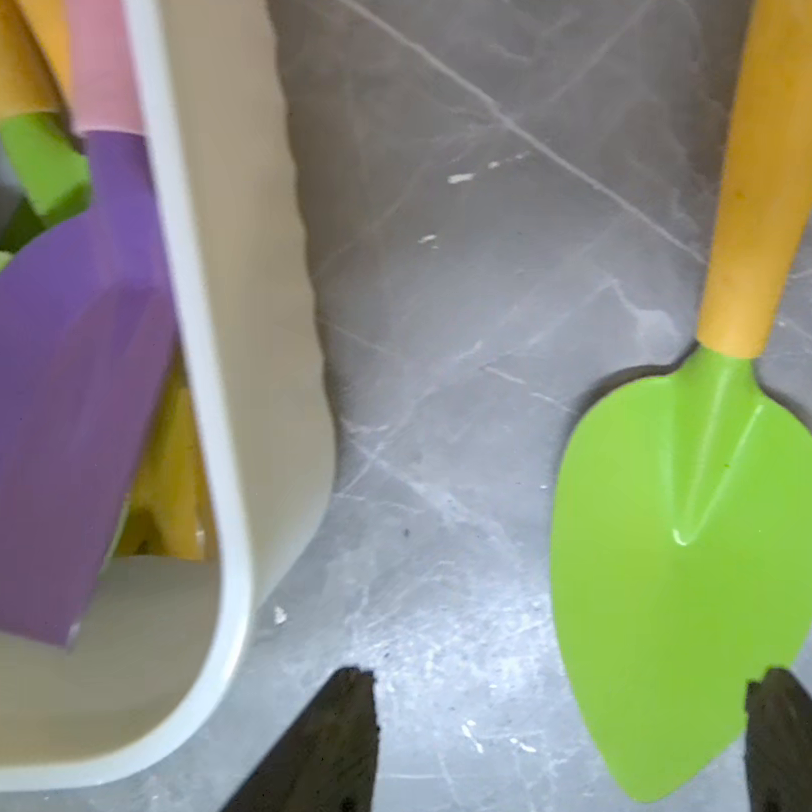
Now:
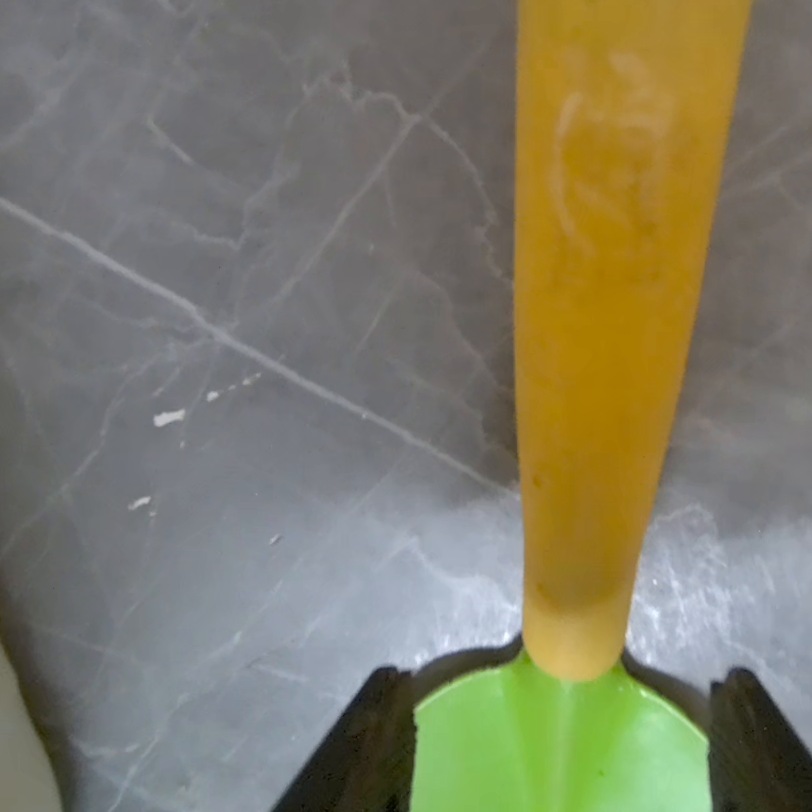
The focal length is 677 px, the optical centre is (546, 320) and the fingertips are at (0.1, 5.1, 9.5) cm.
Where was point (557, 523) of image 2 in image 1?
[748, 226]
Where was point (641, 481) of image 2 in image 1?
[808, 199]
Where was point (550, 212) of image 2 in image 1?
[787, 4]
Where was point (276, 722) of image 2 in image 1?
[494, 414]
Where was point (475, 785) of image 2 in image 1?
[636, 466]
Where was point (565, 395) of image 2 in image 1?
[773, 124]
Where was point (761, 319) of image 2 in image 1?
out of view
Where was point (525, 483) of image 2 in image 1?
[727, 200]
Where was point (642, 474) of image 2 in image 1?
[809, 194]
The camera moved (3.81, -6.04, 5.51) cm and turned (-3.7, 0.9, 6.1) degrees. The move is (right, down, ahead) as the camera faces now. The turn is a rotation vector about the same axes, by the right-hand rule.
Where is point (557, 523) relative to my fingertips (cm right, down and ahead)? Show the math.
Same point in image 1: (748, 226)
Lens distortion: small
Without the rotation = (748, 226) rotated by (3.7, -0.9, -6.1) degrees = (725, 161)
Disparity in y = 161 - 523 = -362 px
Pixels from centre = 161 - 320 = -159 px
Depth = (focal length * move down - pixels from centre * move ahead) / disparity = (677 * (-6.04) - (-159) * 5.51) / (-362) = (-4089.08 - (-876.09)) / (-362) = -3212.99 / (-362) = 8.9 cm
Right of the camera ≈ 0.1 cm
Down from the camera ≈ 2.5 cm
From the fingertips = (right, down, depth) - fingertips = (0.1, 2.5, 8.9) - (0.1, 5.1, 9.5) = (0.0, -2.6, -0.6) cm
Between the fingers? no
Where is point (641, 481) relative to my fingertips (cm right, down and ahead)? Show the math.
Same point in image 1: (808, 199)
Lens distortion: small
Without the rotation = (808, 199) rotated by (3.7, -0.9, -6.1) degrees = (783, 127)
Disparity in y = 127 - 481 = -354 px
Pixels from centre = 127 - 320 = -193 px
Depth = (focal length * move down - pixels from centre * move ahead) / disparity = (677 * (-6.04) - (-193) * 5.51) / (-354) = (-4089.08 - (-1063.43)) / (-354) = -3025.65 / (-354) = 8.5 cm
Right of the camera = (x - centre x) * depth / focal length = (641 - 546) * 8.5 / 677 = 1.2 cm
Down from the camera = (y - centre y) * depth / focal length = (481 - 320) * 8.5 / 677 = 2.0 cm
From the fingertips = (right, down, depth) - fingertips = (1.2, 2.0, 8.5) - (0.1, 5.1, 9.5) = (1.1, -3.1, -1.0) cm
Between the fingers? no
